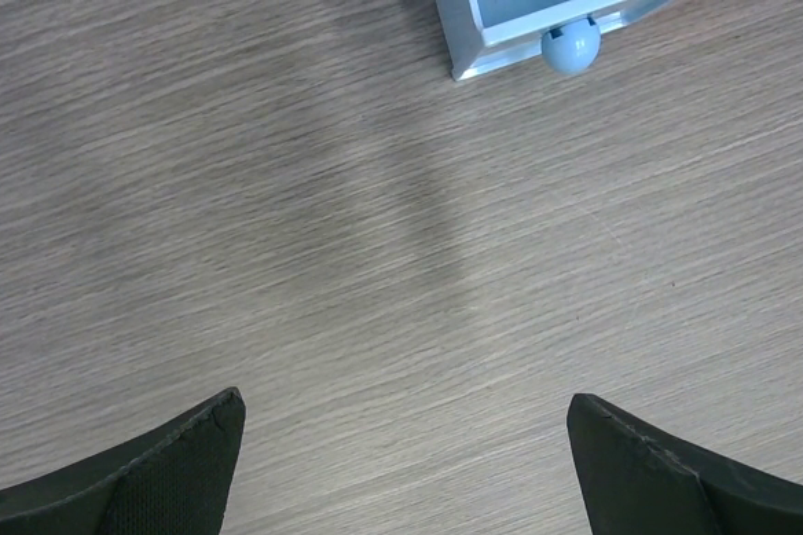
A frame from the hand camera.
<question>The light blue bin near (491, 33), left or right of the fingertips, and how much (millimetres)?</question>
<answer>Right 22 mm</answer>
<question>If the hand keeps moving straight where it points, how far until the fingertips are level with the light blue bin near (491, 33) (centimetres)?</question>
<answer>6.9 cm</answer>
